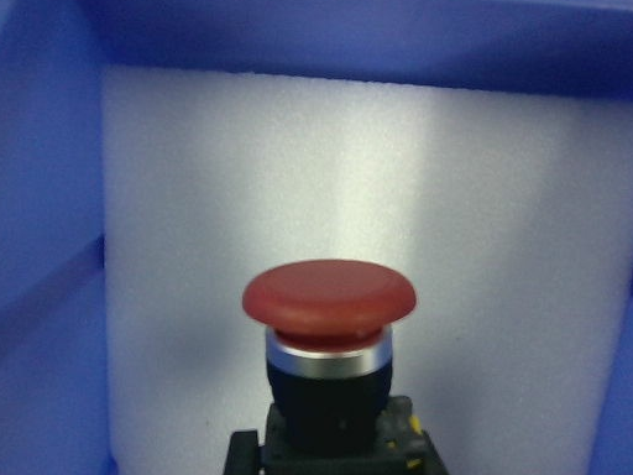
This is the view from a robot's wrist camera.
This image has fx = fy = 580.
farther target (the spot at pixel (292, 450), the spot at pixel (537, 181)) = the spot at pixel (537, 181)
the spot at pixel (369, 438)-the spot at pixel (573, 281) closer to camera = the spot at pixel (369, 438)
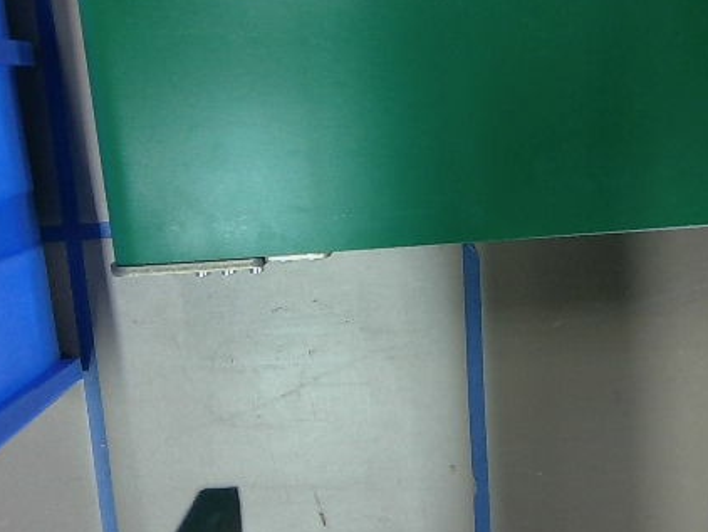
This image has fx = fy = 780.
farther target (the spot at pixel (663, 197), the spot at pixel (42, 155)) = the spot at pixel (42, 155)
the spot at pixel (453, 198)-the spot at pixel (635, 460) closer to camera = the spot at pixel (453, 198)
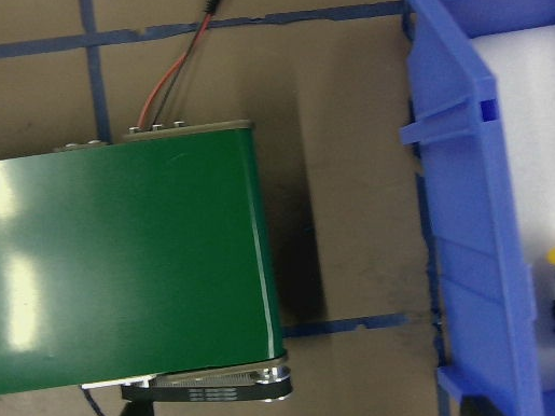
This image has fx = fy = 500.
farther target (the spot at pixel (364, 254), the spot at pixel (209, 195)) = the spot at pixel (364, 254)
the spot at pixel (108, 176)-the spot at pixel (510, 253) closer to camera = the spot at pixel (510, 253)
